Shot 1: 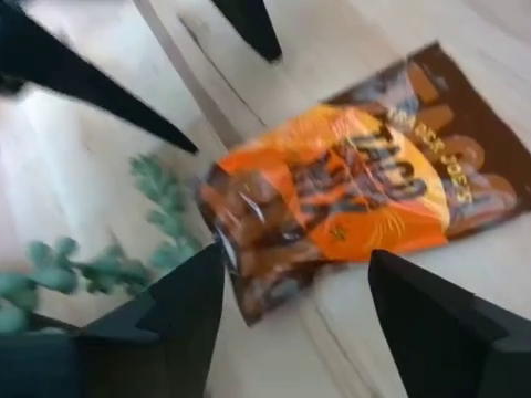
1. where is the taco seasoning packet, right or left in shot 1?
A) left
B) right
B)
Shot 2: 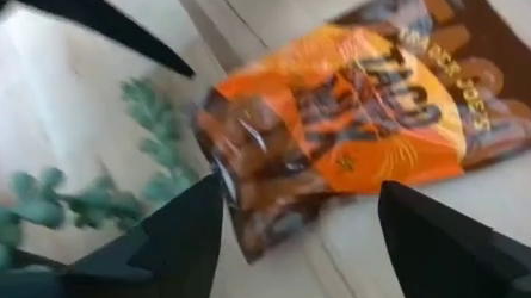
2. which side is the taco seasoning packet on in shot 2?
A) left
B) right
B)
